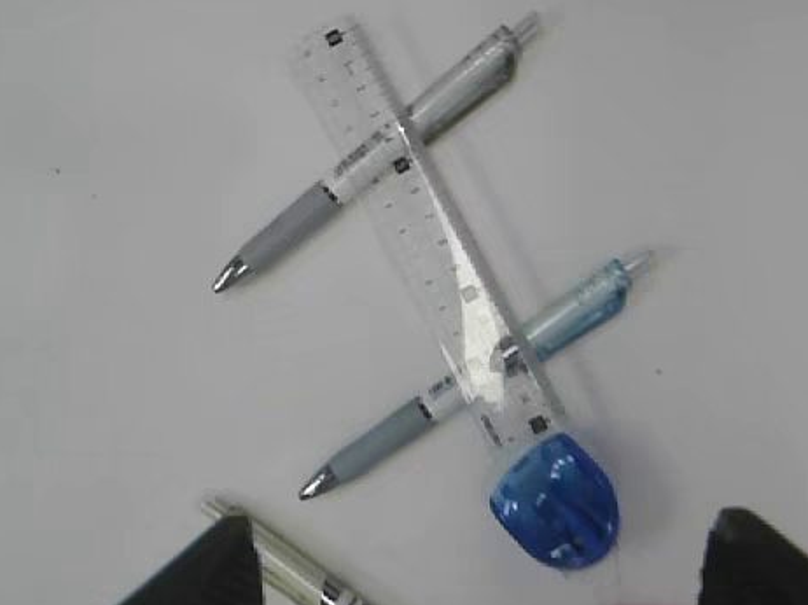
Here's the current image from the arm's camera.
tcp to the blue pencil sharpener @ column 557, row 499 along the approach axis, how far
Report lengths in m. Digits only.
0.139

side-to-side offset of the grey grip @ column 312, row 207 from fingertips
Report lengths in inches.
2.1 to the left

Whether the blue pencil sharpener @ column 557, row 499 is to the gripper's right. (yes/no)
yes

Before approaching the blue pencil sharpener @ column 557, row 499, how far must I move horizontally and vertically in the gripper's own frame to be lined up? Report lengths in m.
0.029 to the right; 0.088 down

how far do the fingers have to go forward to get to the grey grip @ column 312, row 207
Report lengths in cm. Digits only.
19.9

